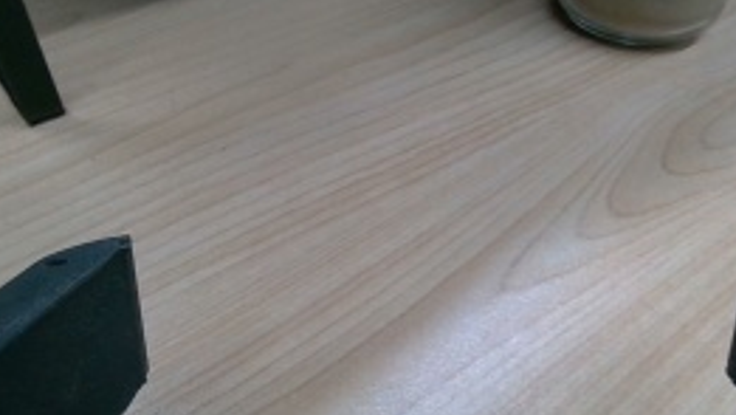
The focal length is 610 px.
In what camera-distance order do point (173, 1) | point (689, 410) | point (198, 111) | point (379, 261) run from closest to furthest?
point (689, 410) → point (379, 261) → point (198, 111) → point (173, 1)

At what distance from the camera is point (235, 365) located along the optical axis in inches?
4.75

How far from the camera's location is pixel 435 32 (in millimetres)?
215

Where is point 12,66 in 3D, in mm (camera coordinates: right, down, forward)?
(-95, -38, 164)

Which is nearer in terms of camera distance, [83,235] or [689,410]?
[689,410]

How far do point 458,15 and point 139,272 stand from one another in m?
0.15

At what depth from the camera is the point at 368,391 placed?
117 mm

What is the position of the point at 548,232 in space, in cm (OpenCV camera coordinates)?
(4.3, 0.6, 14.7)

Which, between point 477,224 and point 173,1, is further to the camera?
point 173,1

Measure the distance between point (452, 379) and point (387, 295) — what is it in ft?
0.08

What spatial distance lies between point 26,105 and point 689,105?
19.3 cm

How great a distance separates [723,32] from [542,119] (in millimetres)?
92

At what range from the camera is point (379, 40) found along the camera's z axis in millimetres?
210

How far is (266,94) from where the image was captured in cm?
18.7

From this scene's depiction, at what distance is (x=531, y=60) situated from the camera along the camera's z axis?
7.97 inches

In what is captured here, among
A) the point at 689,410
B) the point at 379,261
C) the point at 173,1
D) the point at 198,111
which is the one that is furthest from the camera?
the point at 173,1

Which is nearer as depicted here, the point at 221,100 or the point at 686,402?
the point at 686,402

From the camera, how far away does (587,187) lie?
15.8cm

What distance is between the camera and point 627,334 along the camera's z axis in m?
0.13

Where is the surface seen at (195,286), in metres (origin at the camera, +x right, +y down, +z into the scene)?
(-0.038, 0.017, 0.134)

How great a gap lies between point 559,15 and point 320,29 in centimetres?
8.8

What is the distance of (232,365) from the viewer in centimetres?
12.1
